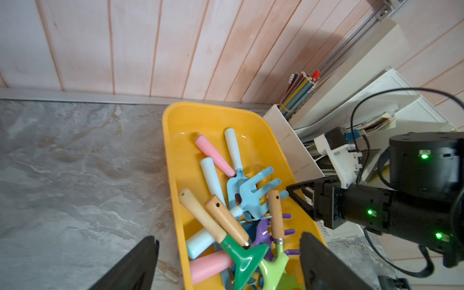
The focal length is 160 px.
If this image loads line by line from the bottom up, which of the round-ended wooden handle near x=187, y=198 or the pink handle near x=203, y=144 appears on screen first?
the round-ended wooden handle
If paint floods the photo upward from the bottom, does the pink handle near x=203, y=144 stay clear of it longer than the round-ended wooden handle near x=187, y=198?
yes
